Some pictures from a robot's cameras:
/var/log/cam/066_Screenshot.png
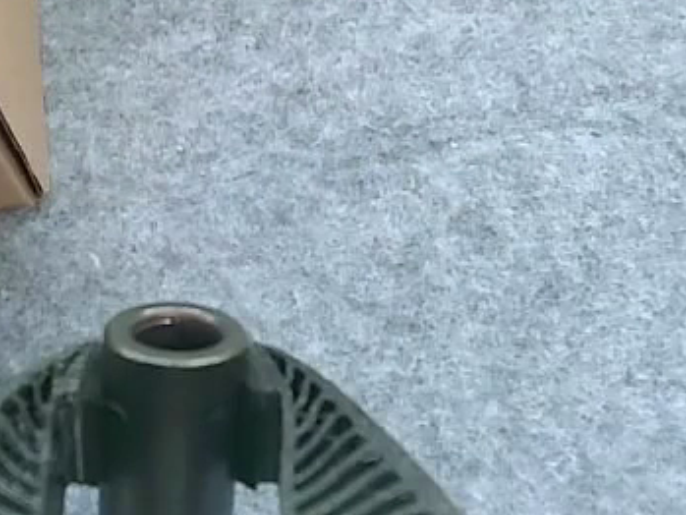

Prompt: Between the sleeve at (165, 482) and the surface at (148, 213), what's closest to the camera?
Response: Out of the sleeve at (165, 482) and the surface at (148, 213), closest to the camera is the sleeve at (165, 482).

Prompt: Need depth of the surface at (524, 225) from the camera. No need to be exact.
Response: From the look of it, the surface at (524, 225) is 21 centimetres from the camera.

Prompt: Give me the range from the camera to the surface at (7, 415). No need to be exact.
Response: From where the picture was taken, the surface at (7, 415) is about 11 centimetres away.

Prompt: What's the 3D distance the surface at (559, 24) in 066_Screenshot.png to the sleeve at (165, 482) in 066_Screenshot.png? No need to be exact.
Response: The distance separating the surface at (559, 24) in 066_Screenshot.png and the sleeve at (165, 482) in 066_Screenshot.png is roughly 17 centimetres.

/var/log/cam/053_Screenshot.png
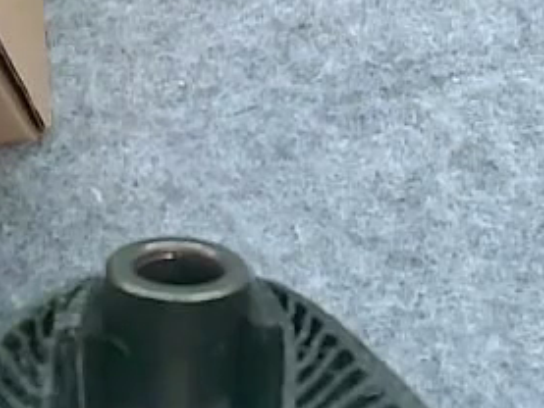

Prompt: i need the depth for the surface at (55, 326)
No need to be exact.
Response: From the look of it, the surface at (55, 326) is 12 centimetres from the camera.

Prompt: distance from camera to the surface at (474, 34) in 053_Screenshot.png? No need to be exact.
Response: The scene depth at the surface at (474, 34) in 053_Screenshot.png is 22 centimetres.

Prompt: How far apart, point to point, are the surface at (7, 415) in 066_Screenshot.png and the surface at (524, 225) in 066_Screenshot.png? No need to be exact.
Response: The distance from the surface at (7, 415) in 066_Screenshot.png to the surface at (524, 225) in 066_Screenshot.png is 13 centimetres.

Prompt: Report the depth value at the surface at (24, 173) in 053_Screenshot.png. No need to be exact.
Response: The surface at (24, 173) in 053_Screenshot.png appears at a camera distance of 21 centimetres.

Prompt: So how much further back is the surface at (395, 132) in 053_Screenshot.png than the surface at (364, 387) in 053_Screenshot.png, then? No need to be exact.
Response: From the viewpoint, the surface at (395, 132) in 053_Screenshot.png is farther than the surface at (364, 387) in 053_Screenshot.png by approximately 10 centimetres.

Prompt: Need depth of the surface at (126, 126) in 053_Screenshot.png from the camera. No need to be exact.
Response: The surface at (126, 126) in 053_Screenshot.png lies at roughly 21 centimetres from the camera.

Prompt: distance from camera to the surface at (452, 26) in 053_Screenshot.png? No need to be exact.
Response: The surface at (452, 26) in 053_Screenshot.png appears at a camera distance of 22 centimetres.

